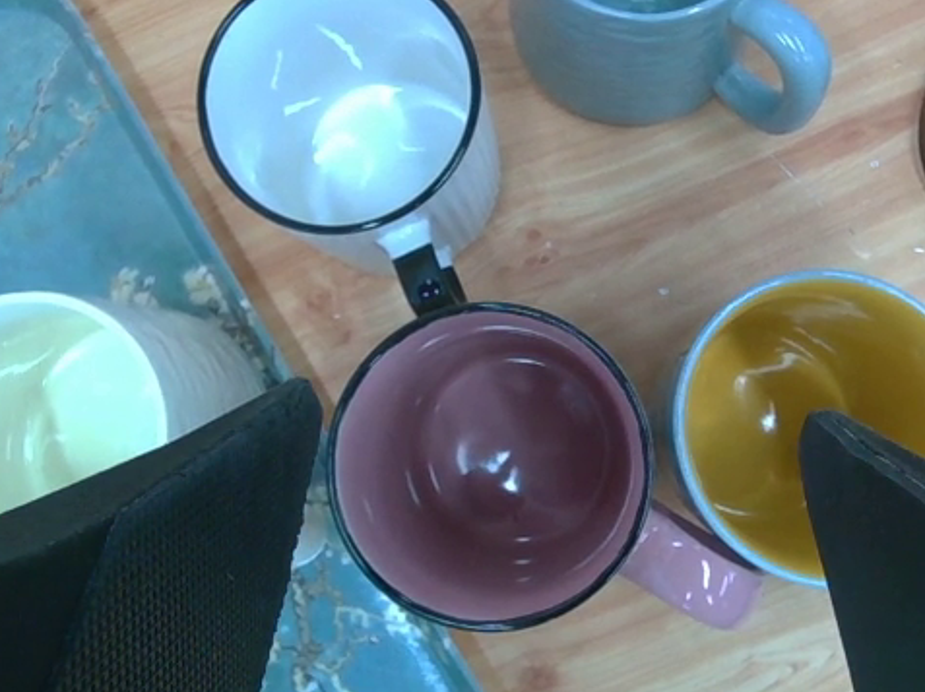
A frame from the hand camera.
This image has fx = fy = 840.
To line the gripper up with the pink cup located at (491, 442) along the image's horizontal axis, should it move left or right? Left.
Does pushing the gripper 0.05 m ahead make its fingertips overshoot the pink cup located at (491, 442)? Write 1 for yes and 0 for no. 0
